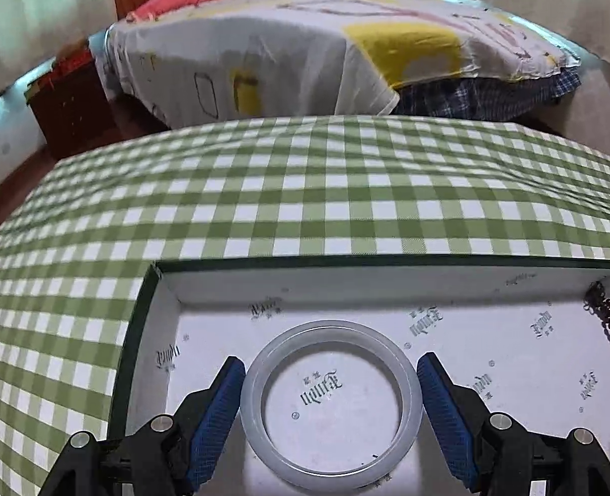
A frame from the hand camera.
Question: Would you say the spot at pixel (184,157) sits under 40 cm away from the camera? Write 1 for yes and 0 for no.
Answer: 1

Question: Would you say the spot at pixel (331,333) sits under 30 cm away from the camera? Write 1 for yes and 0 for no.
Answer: 1

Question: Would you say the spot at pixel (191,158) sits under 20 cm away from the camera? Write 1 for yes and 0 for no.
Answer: 0

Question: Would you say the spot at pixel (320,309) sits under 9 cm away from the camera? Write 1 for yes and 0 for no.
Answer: 0

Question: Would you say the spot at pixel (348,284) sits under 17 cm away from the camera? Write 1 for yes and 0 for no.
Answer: 1

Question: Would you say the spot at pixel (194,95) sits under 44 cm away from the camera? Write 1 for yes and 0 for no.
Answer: 0

